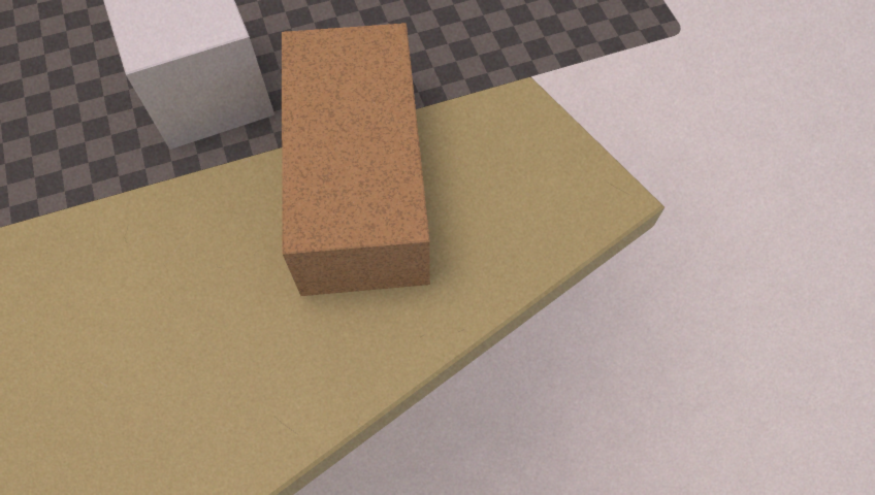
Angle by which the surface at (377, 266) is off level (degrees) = 90
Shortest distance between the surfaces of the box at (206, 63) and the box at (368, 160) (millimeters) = 15
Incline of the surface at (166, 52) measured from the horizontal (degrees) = 0
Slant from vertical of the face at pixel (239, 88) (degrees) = 0
